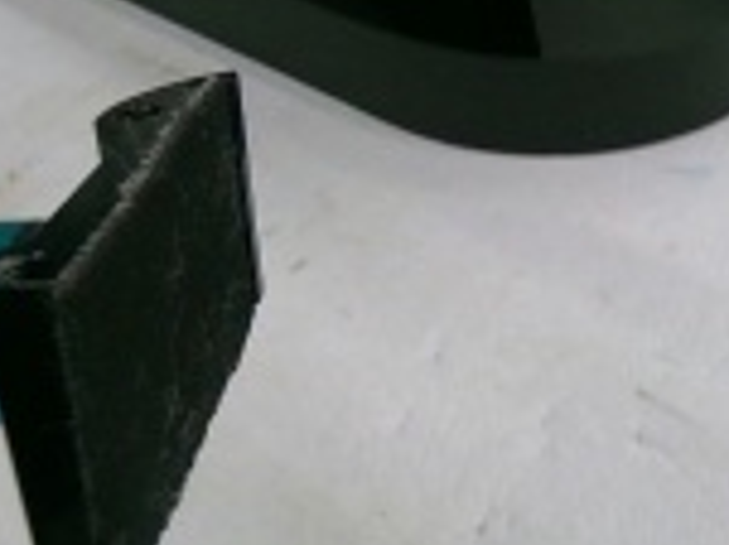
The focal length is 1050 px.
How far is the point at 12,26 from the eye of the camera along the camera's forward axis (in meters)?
0.339

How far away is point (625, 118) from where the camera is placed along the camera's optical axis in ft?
0.836

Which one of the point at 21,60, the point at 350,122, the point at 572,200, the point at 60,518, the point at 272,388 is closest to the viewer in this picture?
the point at 60,518

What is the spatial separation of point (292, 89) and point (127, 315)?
220 millimetres

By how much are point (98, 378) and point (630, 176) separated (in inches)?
7.76

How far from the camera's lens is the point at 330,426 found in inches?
8.42

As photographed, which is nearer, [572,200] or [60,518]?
[60,518]

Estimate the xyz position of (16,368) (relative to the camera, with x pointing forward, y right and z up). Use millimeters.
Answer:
(76, -23, -6)

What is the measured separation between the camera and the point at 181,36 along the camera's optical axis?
323mm

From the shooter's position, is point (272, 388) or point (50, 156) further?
point (50, 156)

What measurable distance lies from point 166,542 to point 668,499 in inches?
3.61

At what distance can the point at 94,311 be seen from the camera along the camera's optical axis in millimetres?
79

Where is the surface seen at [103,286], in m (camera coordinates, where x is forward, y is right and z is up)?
(0.081, -0.019, -0.001)

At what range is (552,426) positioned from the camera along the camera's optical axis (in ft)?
0.676

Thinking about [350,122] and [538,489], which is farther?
[350,122]

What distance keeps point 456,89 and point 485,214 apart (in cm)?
3.3

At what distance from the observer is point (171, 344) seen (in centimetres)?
9.3

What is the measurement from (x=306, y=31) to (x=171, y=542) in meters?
0.141

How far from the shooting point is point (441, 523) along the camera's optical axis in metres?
0.195

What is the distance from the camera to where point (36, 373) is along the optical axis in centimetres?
7.6

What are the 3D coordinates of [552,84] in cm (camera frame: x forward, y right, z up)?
(24.9, 4.6, 4.6)

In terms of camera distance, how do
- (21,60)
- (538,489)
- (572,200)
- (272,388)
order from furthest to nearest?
(21,60)
(572,200)
(272,388)
(538,489)
